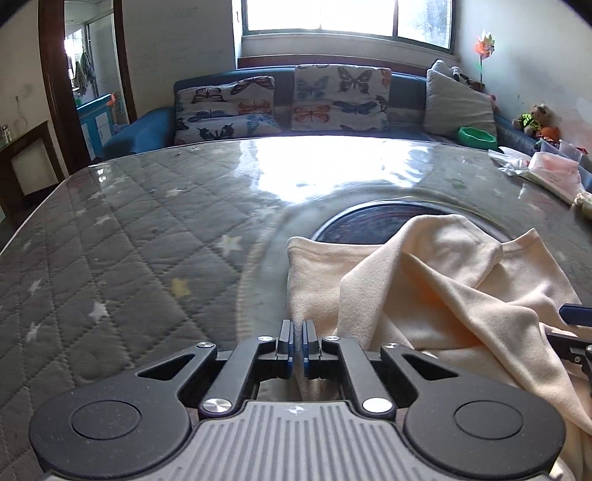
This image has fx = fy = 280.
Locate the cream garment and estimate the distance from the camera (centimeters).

[436, 288], 16.3 centimeters

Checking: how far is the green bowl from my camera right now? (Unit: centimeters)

138.5 centimeters

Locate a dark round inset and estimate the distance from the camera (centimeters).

[384, 224], 26.5 centimeters

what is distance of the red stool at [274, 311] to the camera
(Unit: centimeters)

no red stool in view

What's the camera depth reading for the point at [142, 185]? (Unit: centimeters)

33.7 centimeters

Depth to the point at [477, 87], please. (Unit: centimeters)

167.5 centimeters

